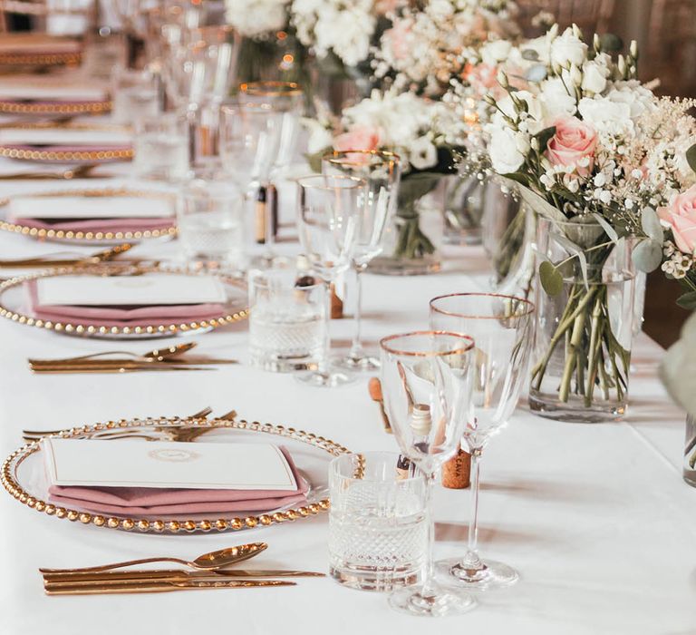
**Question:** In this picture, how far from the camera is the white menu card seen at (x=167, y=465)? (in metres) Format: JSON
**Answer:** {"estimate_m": 1.63}

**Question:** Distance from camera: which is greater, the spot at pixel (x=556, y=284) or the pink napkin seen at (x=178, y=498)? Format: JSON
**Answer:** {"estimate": "spot at pixel (x=556, y=284)"}

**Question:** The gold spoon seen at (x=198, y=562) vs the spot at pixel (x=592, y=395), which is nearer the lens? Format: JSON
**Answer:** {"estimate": "gold spoon seen at (x=198, y=562)"}

